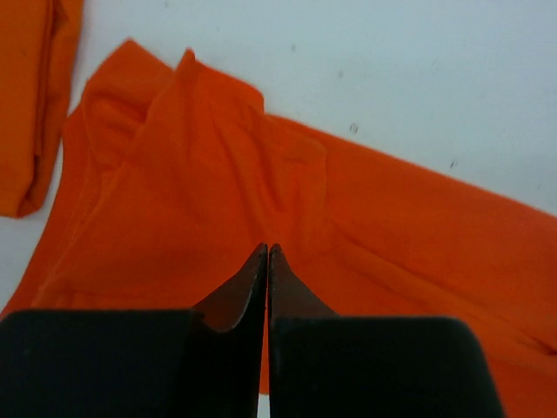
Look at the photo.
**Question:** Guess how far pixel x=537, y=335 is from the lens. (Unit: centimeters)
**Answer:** About 27.3 cm.

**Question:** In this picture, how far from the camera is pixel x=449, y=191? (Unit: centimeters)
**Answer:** Looks like 27.5 cm.

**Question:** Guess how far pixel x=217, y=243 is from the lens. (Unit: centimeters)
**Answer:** Roughly 24.3 cm from the viewpoint.

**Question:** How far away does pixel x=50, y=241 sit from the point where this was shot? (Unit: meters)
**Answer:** 0.238 m or so.

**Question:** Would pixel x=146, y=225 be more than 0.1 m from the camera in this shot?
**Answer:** yes

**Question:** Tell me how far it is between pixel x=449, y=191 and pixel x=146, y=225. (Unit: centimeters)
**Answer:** roughly 23.5 cm

